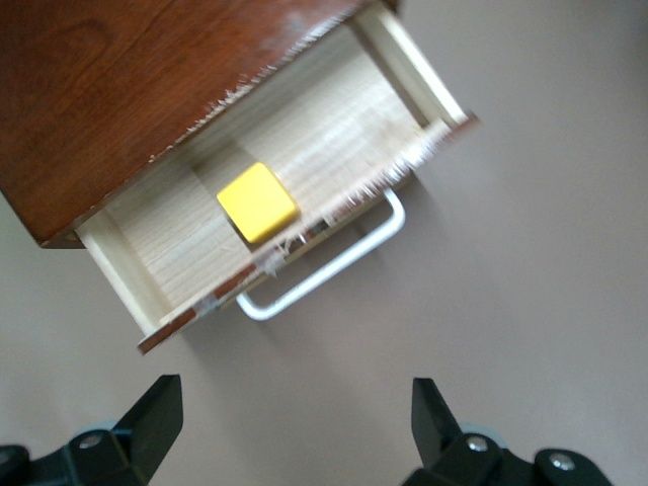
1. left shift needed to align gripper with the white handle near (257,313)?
yes
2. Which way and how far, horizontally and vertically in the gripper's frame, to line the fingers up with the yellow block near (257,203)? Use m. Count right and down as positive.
[-0.044, -0.075]
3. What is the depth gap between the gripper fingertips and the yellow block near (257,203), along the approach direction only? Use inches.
6.7
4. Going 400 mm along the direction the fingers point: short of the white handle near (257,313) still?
no
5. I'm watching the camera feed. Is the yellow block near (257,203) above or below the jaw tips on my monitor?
above
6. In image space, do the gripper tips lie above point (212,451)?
yes
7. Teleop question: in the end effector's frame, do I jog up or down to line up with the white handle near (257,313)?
down
